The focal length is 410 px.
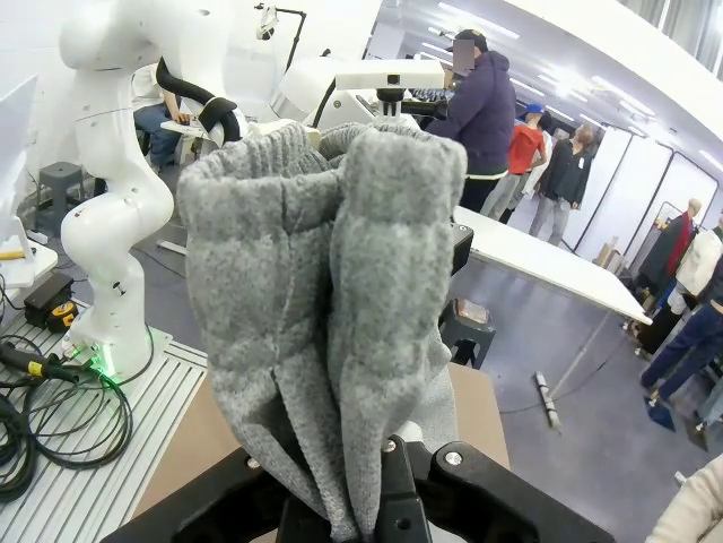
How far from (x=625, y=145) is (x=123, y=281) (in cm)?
616.3

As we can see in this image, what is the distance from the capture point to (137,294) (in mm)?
702

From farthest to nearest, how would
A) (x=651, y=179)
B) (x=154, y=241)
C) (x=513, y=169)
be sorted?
1. (x=651, y=179)
2. (x=513, y=169)
3. (x=154, y=241)

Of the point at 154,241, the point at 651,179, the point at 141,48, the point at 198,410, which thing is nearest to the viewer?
the point at 141,48

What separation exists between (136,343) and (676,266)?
413.0 cm

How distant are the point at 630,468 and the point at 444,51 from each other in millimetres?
6187

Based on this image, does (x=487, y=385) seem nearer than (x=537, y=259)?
Yes

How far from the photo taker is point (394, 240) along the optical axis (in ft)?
0.229

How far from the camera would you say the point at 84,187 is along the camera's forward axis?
2.329 metres

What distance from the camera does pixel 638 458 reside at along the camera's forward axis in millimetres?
2039

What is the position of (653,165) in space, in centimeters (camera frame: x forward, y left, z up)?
(417.2, -375.1, 151.6)

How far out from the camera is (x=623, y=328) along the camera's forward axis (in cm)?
371.6

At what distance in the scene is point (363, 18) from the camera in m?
3.270

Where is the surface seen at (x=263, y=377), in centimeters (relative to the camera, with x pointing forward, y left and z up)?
(8.1, 2.0, -1.9)

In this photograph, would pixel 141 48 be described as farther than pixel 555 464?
No

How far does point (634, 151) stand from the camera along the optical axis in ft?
14.959

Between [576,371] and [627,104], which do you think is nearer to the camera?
[576,371]

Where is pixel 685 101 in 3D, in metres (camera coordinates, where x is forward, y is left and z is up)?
(2.890, -3.260, 1.837)

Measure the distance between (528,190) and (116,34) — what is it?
4.097 meters

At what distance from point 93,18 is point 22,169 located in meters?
0.673

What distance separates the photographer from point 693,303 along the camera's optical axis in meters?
2.725

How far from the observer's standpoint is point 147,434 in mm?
667

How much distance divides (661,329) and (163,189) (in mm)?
3996
